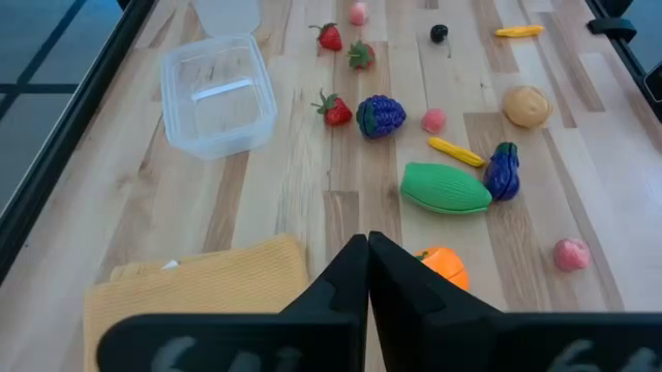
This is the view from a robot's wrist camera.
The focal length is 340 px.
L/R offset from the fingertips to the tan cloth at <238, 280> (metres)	0.094 left
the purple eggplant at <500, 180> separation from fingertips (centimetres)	27.7
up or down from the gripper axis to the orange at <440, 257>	down
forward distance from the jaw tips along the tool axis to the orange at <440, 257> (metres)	0.151
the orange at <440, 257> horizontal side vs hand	right
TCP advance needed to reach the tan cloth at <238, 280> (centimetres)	15.0
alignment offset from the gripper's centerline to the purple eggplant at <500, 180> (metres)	0.156 right; 0.051 down
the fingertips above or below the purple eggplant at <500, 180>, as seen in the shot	below
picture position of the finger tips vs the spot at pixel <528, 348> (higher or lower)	higher
